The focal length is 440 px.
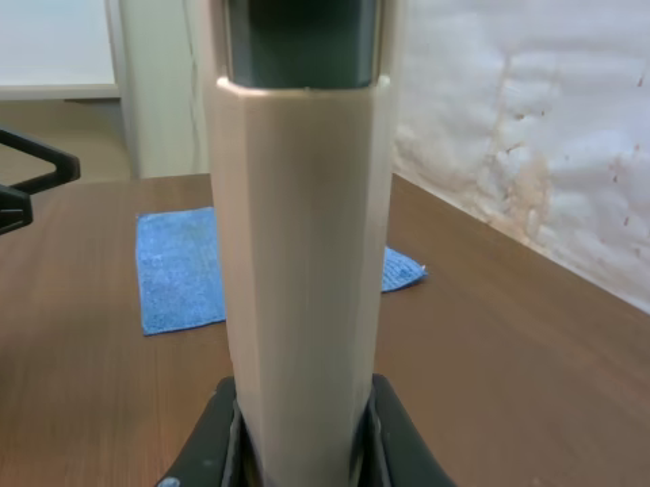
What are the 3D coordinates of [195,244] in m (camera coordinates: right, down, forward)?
(-0.165, 0.001, 0.556)

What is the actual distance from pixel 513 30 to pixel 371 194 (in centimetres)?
64.6

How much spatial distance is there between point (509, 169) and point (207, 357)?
18.65 inches

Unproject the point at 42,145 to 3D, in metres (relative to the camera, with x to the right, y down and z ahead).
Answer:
(-0.188, -0.065, 0.284)

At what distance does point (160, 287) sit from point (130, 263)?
3.20 inches

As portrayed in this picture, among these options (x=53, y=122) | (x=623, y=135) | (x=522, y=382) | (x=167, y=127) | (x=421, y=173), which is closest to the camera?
(x=522, y=382)

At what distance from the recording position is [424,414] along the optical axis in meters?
0.331

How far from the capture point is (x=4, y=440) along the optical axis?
0.288m

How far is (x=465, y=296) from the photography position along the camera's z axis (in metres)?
0.483

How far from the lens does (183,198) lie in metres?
0.718

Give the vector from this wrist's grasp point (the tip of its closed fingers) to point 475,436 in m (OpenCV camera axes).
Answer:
(0.111, 0.105, 0.217)

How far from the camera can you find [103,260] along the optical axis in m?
0.520

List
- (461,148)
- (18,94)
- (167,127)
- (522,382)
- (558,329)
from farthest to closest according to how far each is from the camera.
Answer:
(167,127)
(18,94)
(461,148)
(558,329)
(522,382)

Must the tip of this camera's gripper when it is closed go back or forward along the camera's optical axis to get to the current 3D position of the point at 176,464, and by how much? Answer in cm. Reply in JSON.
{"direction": "back", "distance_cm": 3.0}

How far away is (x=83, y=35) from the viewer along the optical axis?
1166 millimetres

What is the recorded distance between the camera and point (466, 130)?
27.20 inches

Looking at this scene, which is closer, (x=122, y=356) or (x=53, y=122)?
(x=122, y=356)

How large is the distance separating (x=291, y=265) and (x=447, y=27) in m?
0.760

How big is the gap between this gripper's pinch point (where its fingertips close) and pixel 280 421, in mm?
27

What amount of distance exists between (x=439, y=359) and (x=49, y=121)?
50.33 inches

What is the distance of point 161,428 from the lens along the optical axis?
30.6 cm

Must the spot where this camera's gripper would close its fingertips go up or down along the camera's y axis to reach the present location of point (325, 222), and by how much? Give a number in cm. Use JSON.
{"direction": "up", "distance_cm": 3.4}

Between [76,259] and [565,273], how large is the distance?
58.6 cm

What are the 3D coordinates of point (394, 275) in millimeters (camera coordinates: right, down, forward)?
(77, 36, 502)

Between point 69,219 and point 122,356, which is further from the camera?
point 69,219

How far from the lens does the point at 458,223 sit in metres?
0.667

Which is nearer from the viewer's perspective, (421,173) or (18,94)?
(421,173)
